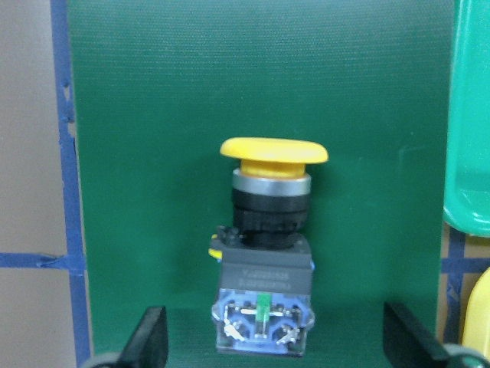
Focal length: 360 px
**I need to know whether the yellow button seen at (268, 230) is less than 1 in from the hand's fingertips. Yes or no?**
No

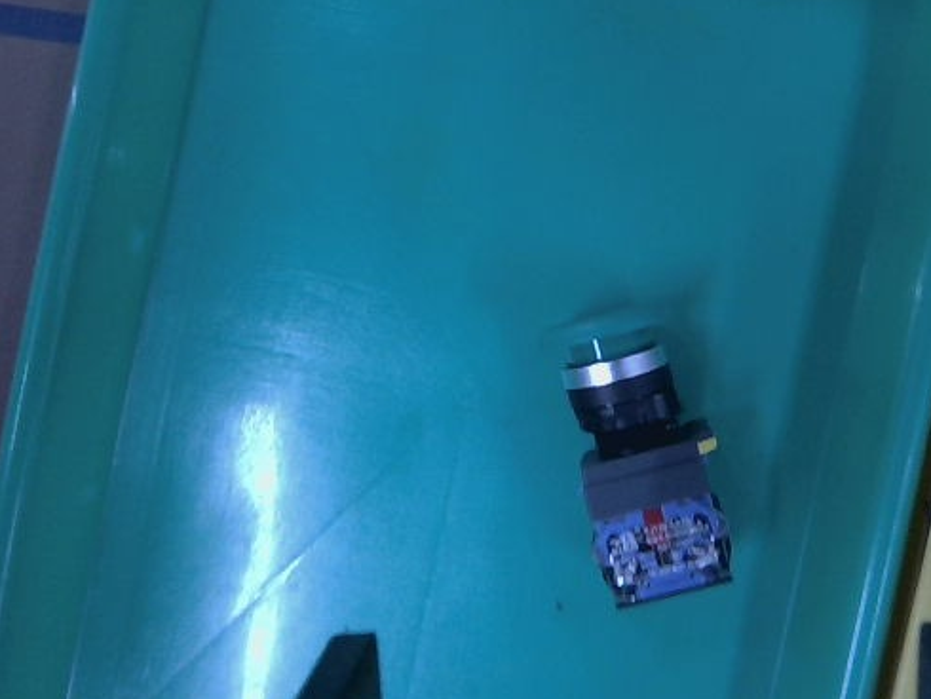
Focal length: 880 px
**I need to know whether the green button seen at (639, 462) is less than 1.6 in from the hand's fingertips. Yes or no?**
No

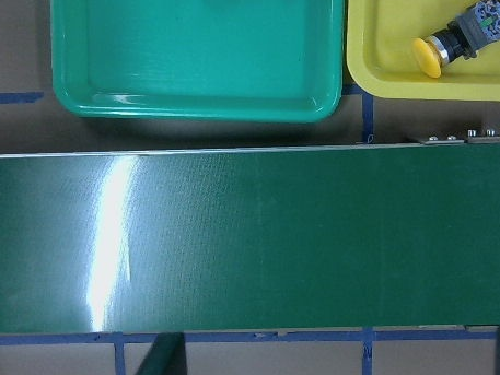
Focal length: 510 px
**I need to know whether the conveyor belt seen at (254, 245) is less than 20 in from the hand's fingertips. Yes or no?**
Yes

